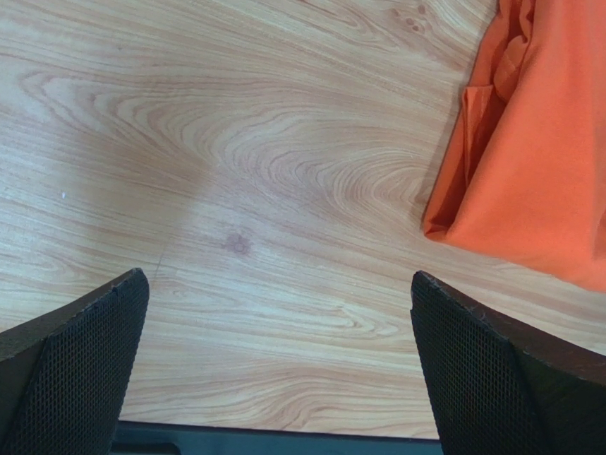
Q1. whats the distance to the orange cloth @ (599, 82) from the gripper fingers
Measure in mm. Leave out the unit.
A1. 274

